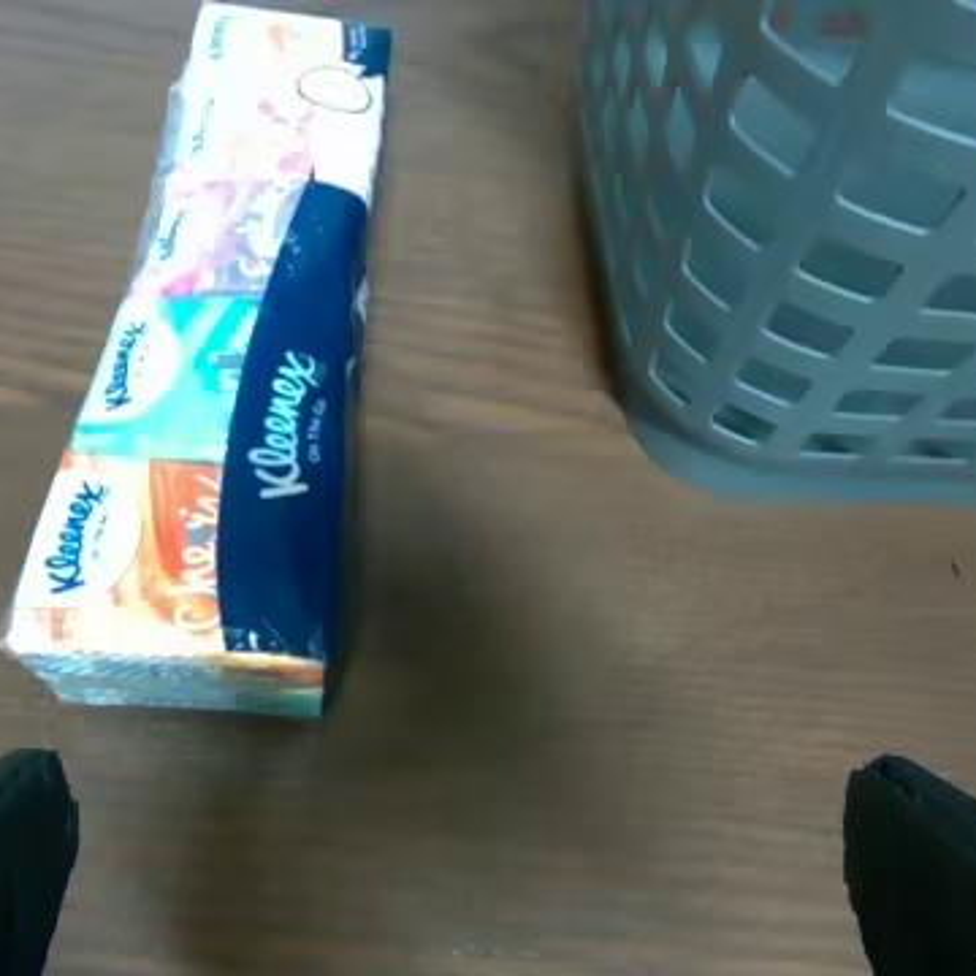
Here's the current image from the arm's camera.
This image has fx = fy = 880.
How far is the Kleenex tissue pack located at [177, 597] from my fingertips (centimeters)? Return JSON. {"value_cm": 13.0}
